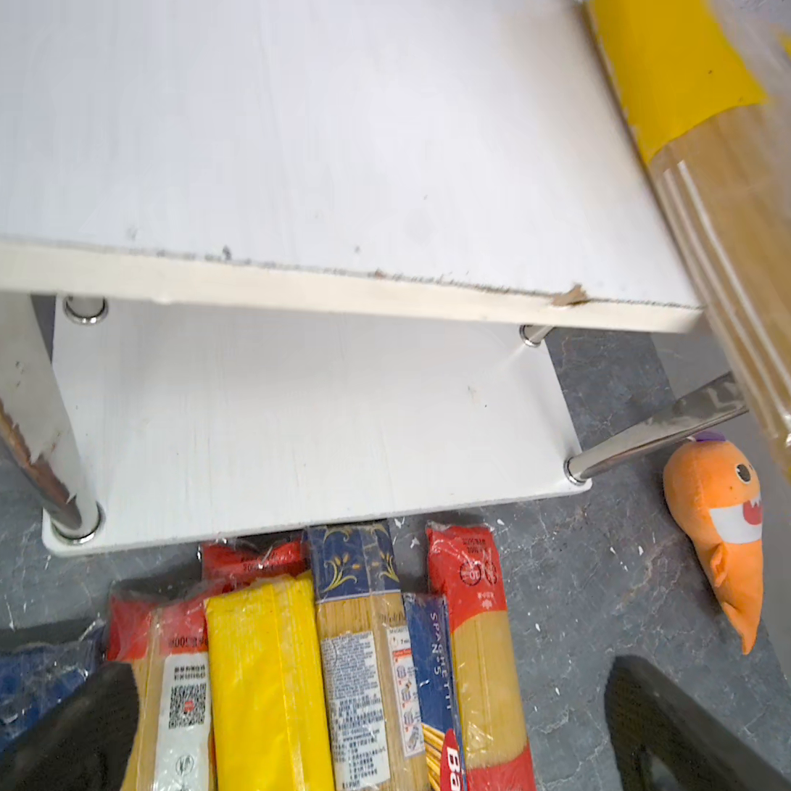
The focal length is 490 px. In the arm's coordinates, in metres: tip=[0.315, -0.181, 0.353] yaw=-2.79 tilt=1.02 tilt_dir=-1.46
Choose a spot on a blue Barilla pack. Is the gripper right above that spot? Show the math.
Blue Barilla pack: at (425, 608)
Going straight down, the gripper lands at: (210, 701)
Offset right in the picture ≈ 0.168 m
Offset up in the picture ≈ 0.064 m
Picture right, in the arm's axes = (cos(yaw), sin(yaw)) = (cos(-2.79), sin(-2.79)) = (-0.939, -0.344)
Picture up, in the arm's axes = (-sin(yaw), cos(yaw)) = (0.344, -0.939)
Move = offset right * picture right + offset up * picture up = 0.168 * (-0.939, -0.344) + 0.064 * (0.344, -0.939) = (-0.136, -0.118) m
Goal = tip + move = (0.315, -0.181) + (-0.136, -0.118) = (0.179, -0.299) m
Distance to move = sqrt((-0.136)^2 + (-0.118)^2) = 0.180 m
Lined up (within 0.02 m)? 0.180 >= 0.02, so no
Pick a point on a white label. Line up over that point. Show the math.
White label: at (348, 654)
Going straight down, the gripper lands at: (210, 701)
Offset right in the picture ≈ 0.091 m
Offset up in the picture ≈ 0.027 m
Picture right, in the arm's axes = (cos(yaw), sin(yaw)) = (cos(-2.79), sin(-2.79)) = (-0.939, -0.344)
Picture up, in the arm's axes = (-sin(yaw), cos(yaw)) = (0.344, -0.939)
Move = offset right * picture right + offset up * picture up = 0.091 * (-0.939, -0.344) + 0.027 * (0.344, -0.939) = (-0.076, -0.057) m
Goal = tip + move = (0.315, -0.181) + (-0.076, -0.057) = (0.239, -0.238) m
Distance to move = sqrt((-0.076)^2 + (-0.057)^2) = 0.095 m
Lined up before moving (within 0.02 m)? 0.095 >= 0.02, so no
